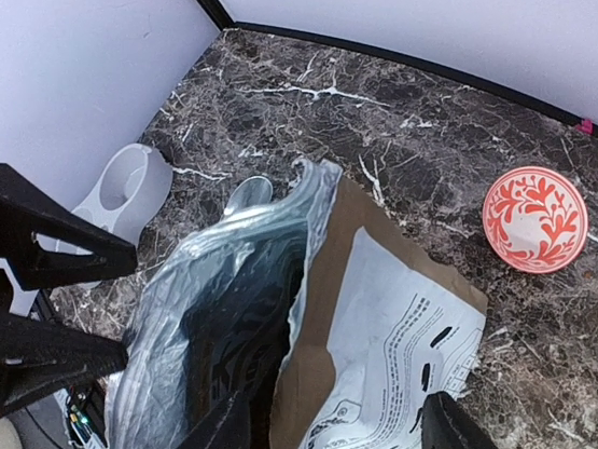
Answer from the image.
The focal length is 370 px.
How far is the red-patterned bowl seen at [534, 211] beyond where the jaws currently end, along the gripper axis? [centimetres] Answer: 28.3 centimetres
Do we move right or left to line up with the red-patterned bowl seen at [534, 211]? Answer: right
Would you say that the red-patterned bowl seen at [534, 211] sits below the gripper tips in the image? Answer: no
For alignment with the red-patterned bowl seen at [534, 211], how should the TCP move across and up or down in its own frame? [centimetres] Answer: right: 22.4 centimetres, down: 6.2 centimetres
